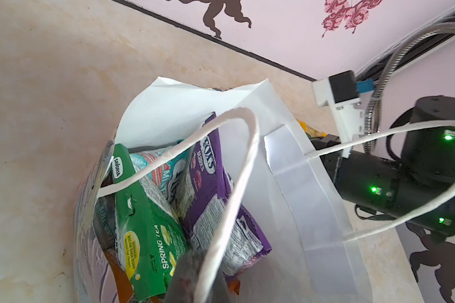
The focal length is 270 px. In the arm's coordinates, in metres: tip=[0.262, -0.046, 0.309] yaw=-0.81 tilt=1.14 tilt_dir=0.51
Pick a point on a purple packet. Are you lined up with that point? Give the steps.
Purple packet: at (205, 183)
Spot straight below the gripper: (105, 296)
Offset right in the image ~ 0.089 m
Offset up in the image ~ 0.096 m
Image right, in the arm's axes = (cos(yaw), sin(yaw)) = (cos(-0.81), sin(-0.81)) = (0.689, -0.724)
Image up, in the arm's axes = (-sin(yaw), cos(yaw)) = (0.724, 0.689)
Move = offset right * image right + offset up * image up = 0.089 * (0.689, -0.724) + 0.096 * (0.724, 0.689) = (0.131, 0.002) m
Goal = tip + move = (0.262, -0.046) + (0.131, 0.002) = (0.393, -0.044) m
Length of the move = sqrt(0.131**2 + 0.002**2) = 0.131 m
Lined up (within 0.02 m)? 0.131 >= 0.02, so no
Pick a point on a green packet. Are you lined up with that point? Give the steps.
Green packet: at (151, 237)
Spot straight below the gripper: (105, 296)
Offset right in the image ~ 0.025 m
Offset up in the image ~ 0.036 m
Image right, in the arm's axes = (cos(yaw), sin(yaw)) = (cos(-0.81), sin(-0.81)) = (0.689, -0.724)
Image up, in the arm's axes = (-sin(yaw), cos(yaw)) = (0.724, 0.689)
Move = offset right * image right + offset up * image up = 0.025 * (0.689, -0.724) + 0.036 * (0.724, 0.689) = (0.043, 0.007) m
Goal = tip + move = (0.262, -0.046) + (0.043, 0.007) = (0.305, -0.039) m
Length of the move = sqrt(0.043**2 + 0.007**2) = 0.044 m
Lined up (within 0.02 m)? 0.044 >= 0.02, so no
